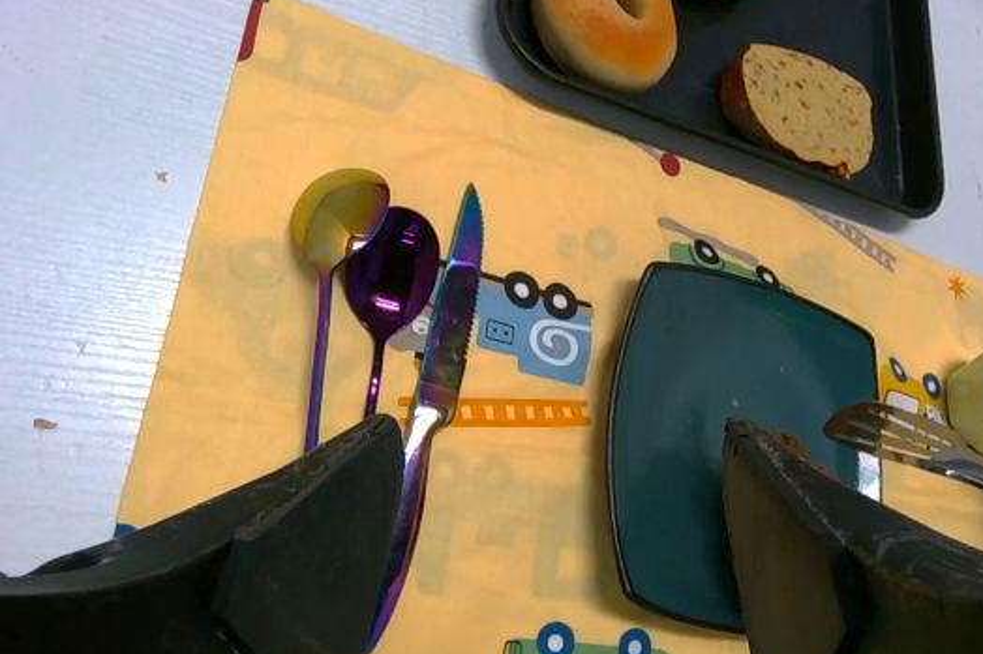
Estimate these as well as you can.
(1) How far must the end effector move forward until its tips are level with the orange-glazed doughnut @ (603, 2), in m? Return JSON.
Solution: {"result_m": 0.293}
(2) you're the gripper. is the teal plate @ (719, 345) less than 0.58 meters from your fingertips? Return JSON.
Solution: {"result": true}
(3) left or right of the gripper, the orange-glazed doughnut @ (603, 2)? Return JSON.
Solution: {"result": "right"}
